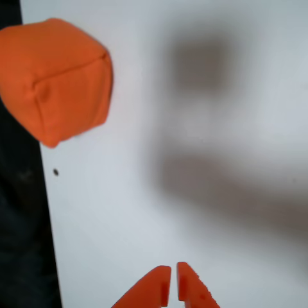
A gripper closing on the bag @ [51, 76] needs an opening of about 80 mm.
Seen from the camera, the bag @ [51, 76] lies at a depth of 130 mm.
